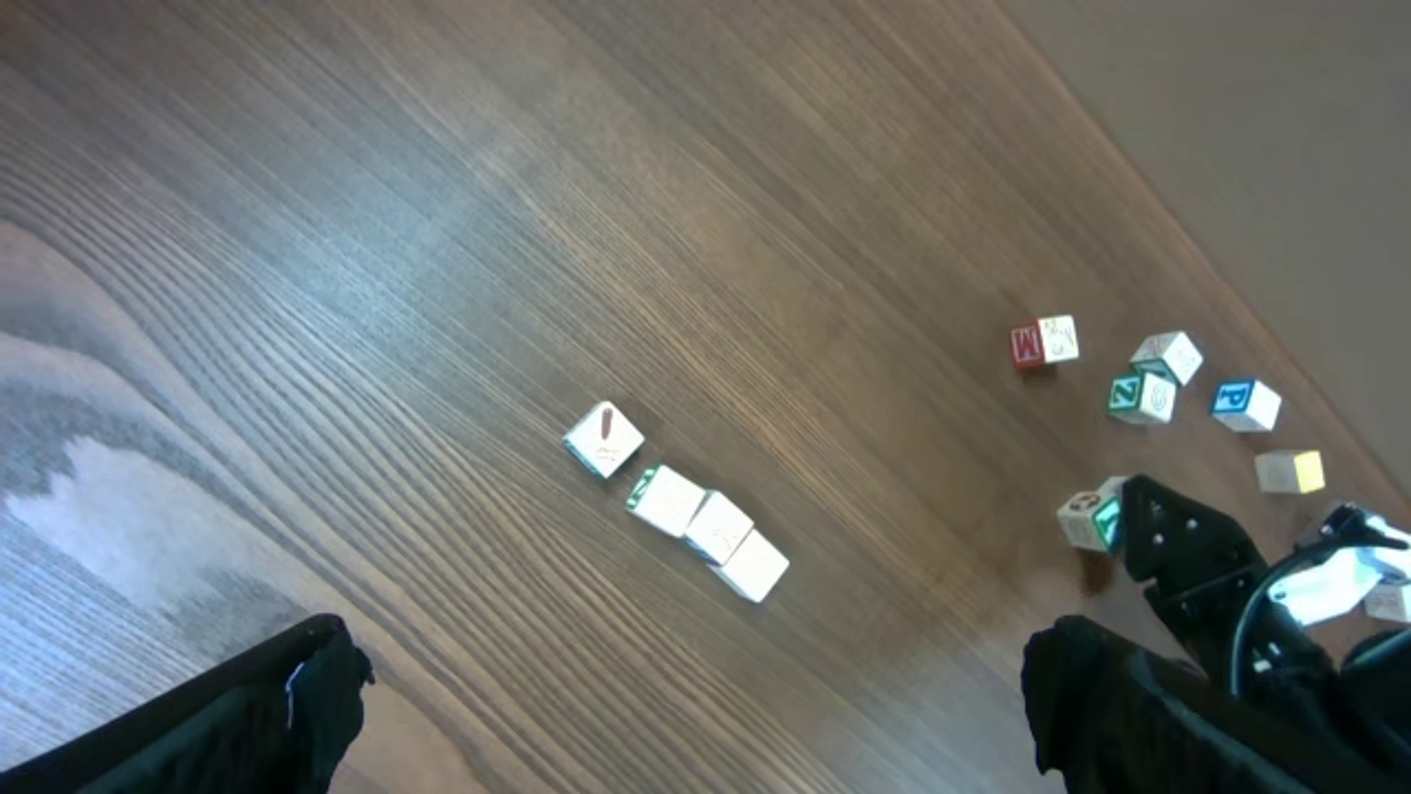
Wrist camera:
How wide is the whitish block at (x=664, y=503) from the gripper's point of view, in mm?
About 35 mm
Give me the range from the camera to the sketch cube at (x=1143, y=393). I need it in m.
About 0.507 m
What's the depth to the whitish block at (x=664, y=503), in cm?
About 38.9 cm
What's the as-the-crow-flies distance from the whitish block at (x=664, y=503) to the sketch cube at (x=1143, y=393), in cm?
About 35.9 cm
